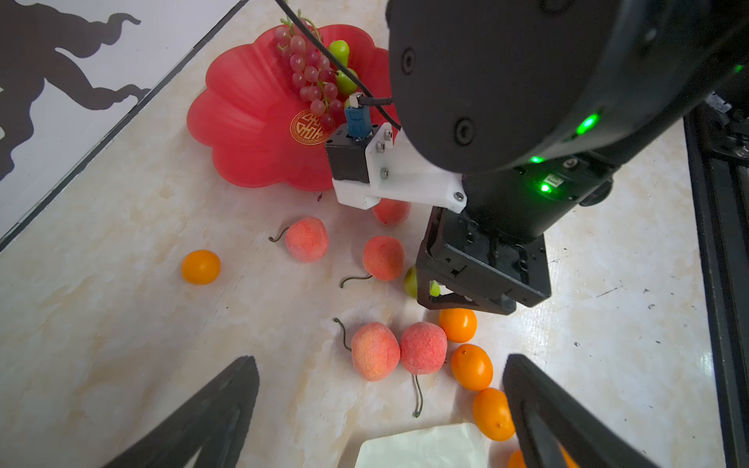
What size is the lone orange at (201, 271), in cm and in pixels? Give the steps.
True size ≈ 3.1 cm
Edges: (201, 250), (201, 284)
Size in the image = 284 - 250 = 34 px
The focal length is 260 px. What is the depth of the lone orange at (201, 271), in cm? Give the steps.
Distance = focal length × true size / size in the image = 260 × 3.1 / 34 = 23.7 cm
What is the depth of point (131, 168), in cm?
32.5
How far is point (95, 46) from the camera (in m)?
0.340
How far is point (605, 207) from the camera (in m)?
0.302
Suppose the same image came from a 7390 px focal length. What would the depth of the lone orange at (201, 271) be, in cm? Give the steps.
Distance = focal length × true size / size in the image = 7390 × 3.1 / 34 = 673.8 cm
